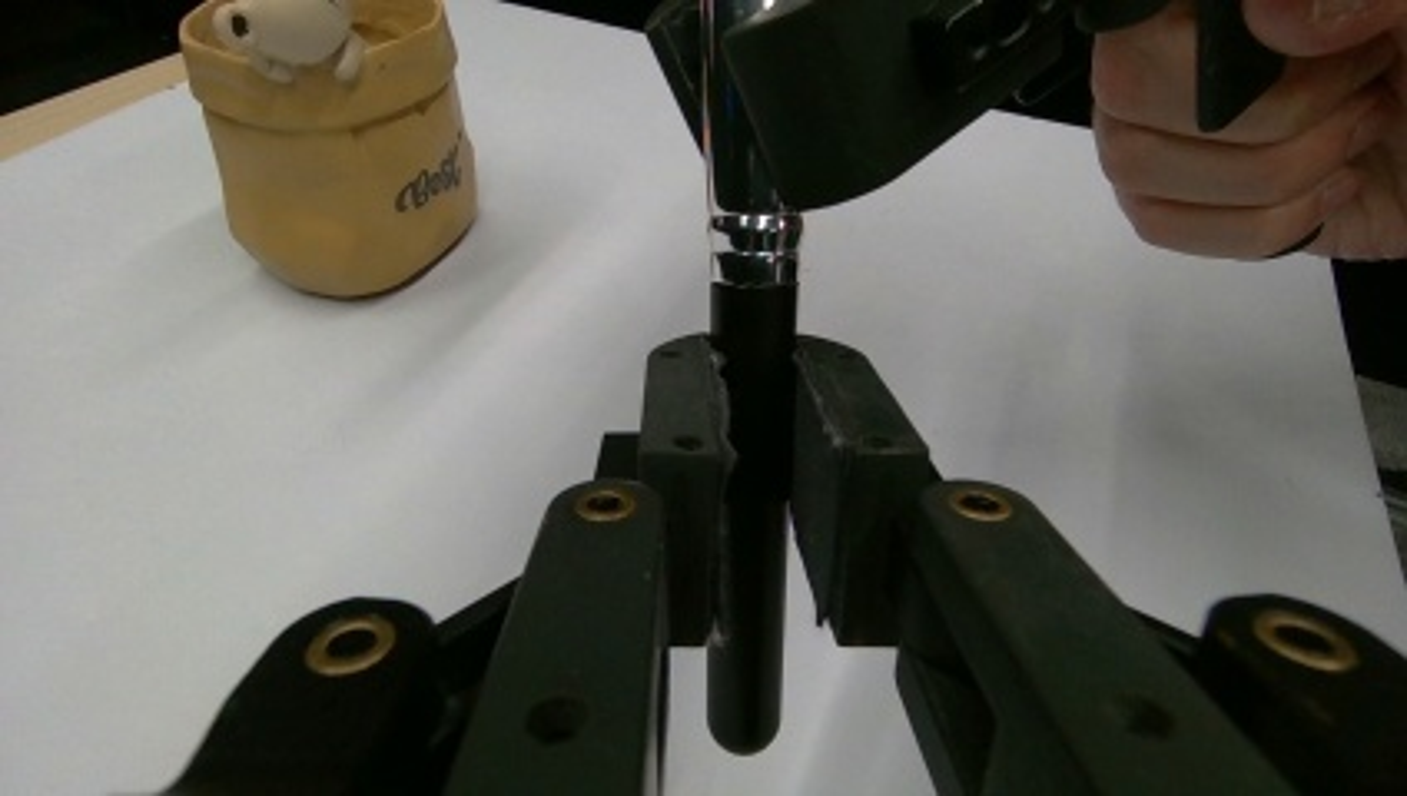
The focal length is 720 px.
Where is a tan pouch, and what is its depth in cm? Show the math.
Location: (340, 157)
Edge pixels: (217, 161), (462, 119)
Apparent size = √((462 − 217)² + (161 − 119)²) = 249 px
Physical size ≈ 7.5 cm
Distance from the camera = focal length × physical size ÷ apparent size = 720 × 7.5 ÷ 249 = 21.7 cm
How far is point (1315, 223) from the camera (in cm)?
14.9
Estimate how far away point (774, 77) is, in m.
0.079
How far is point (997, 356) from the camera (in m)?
0.244
